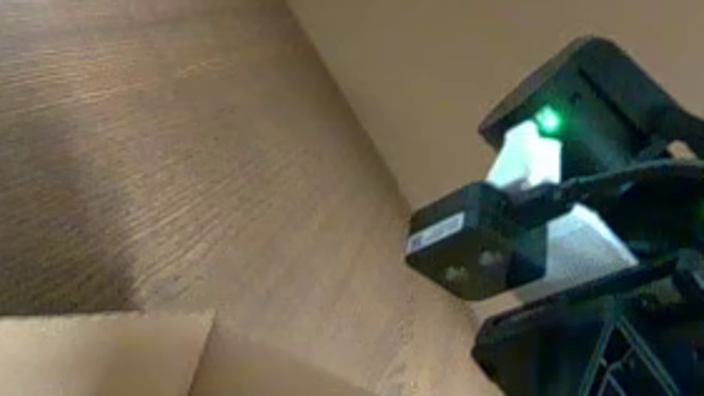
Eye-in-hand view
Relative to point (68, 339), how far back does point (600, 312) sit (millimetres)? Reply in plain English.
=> Subtracting the depth of point (68, 339) from that of point (600, 312) gives 80 mm.
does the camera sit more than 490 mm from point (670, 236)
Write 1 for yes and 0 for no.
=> 0
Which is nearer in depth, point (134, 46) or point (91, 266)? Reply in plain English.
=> Between point (134, 46) and point (91, 266), the one more in the foreground is point (91, 266).
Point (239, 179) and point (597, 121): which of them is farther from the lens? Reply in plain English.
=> When point (239, 179) and point (597, 121) are compared by camera distance, the farther is point (239, 179).
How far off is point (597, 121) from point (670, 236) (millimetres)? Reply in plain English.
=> The Euclidean distance from point (670, 236) to point (597, 121) measures 59 mm.
